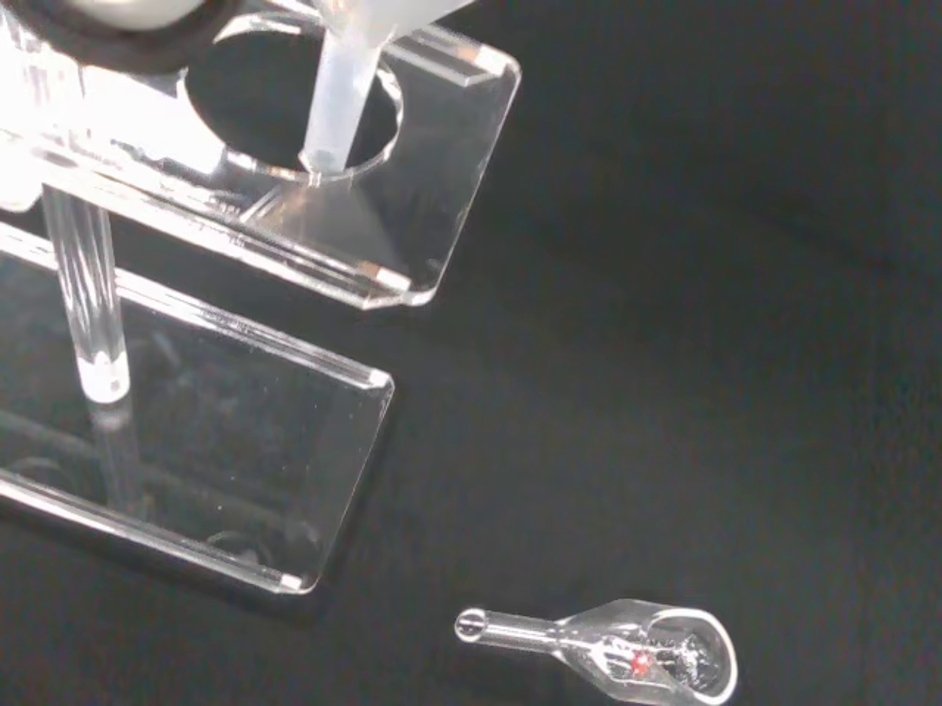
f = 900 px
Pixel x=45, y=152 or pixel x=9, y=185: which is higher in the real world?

pixel x=45, y=152

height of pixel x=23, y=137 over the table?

17.7 centimetres

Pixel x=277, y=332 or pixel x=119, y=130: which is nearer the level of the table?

pixel x=277, y=332

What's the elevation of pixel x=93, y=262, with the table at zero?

9.2 centimetres

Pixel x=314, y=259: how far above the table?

18.3 centimetres

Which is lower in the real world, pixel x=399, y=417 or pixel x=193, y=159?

pixel x=399, y=417

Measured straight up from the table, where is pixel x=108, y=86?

18.2 centimetres

